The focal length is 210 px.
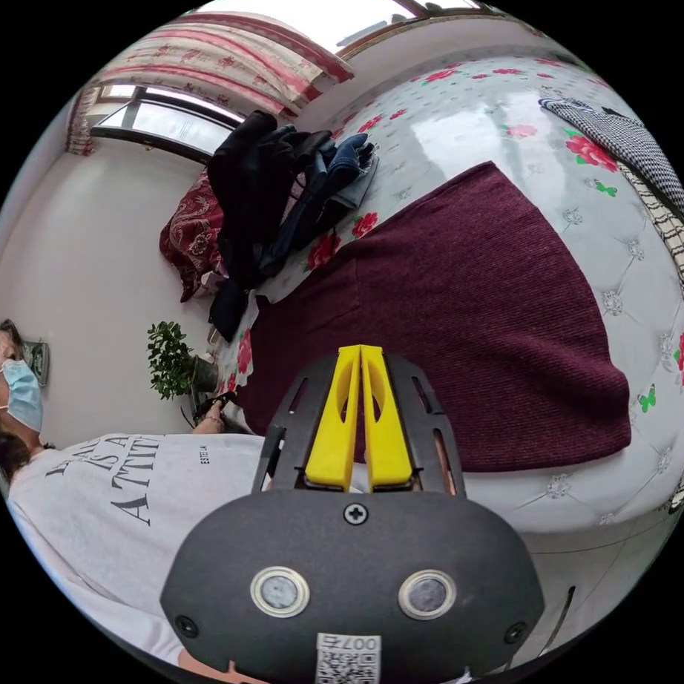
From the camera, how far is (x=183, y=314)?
128.5cm

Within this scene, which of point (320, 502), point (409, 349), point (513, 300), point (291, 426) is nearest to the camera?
point (320, 502)

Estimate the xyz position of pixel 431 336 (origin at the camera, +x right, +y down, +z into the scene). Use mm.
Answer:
(131, -9, 291)

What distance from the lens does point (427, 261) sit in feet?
1.06

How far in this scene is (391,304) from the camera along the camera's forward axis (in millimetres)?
357

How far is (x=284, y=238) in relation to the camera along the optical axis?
60.4 cm

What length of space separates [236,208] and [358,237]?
360mm

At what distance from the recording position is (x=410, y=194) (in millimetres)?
395

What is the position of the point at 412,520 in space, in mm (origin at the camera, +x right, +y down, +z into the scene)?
(17, 44, 39)

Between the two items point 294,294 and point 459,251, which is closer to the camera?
point 459,251

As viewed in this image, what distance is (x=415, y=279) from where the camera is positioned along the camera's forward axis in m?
0.33

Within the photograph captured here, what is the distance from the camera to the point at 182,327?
4.168 feet

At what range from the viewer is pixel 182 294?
50.59 inches

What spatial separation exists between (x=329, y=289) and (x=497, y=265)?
357 mm

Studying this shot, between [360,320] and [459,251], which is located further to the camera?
[360,320]

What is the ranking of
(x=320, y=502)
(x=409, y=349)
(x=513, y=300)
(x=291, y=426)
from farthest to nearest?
(x=409, y=349) > (x=513, y=300) > (x=291, y=426) > (x=320, y=502)

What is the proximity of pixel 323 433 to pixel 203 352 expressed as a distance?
163.8 cm

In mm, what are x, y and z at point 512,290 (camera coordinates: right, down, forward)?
(224, -72, 218)

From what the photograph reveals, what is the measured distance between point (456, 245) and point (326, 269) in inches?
12.69

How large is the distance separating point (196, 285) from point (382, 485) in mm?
1665

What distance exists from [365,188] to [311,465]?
65.3cm

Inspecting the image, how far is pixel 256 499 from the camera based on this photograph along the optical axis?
0.04m

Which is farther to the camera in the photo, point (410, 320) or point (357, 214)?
point (357, 214)
